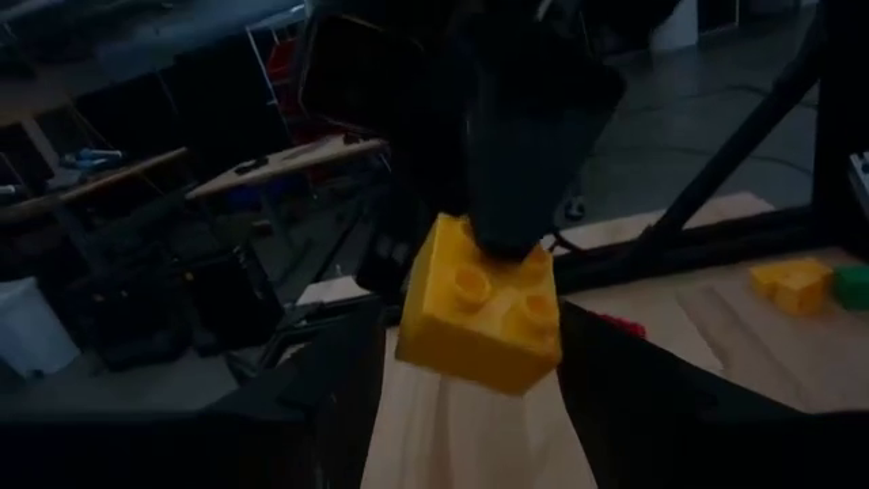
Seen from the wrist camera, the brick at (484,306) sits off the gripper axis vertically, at 1.4 centimeters up.
